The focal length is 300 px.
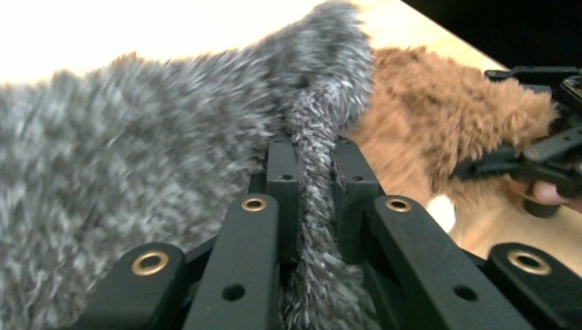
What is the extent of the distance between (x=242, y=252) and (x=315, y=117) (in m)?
0.064

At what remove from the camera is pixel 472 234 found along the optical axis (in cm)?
24.1

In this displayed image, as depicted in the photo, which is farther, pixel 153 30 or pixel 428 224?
pixel 153 30

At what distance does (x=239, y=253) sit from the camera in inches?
2.39

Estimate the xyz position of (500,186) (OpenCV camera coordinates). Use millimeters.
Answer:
(195, 20, 275)

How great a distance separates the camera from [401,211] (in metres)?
0.074

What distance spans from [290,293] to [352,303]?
0.018 meters

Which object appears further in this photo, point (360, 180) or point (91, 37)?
point (91, 37)

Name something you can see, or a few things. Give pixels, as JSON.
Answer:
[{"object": "brown plush", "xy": [424, 109]}]

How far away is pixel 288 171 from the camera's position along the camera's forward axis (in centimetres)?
9.0

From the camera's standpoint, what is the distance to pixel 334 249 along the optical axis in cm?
8.9

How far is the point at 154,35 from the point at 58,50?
3.33 inches

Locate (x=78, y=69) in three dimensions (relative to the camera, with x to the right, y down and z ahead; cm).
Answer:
(-18.7, -8.4, 26.0)

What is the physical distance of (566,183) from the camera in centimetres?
19.6

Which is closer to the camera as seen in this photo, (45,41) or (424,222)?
(424,222)

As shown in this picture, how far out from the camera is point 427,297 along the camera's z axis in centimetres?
4.9

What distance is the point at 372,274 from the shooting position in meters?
0.076

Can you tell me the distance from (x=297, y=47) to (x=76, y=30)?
27.0 centimetres
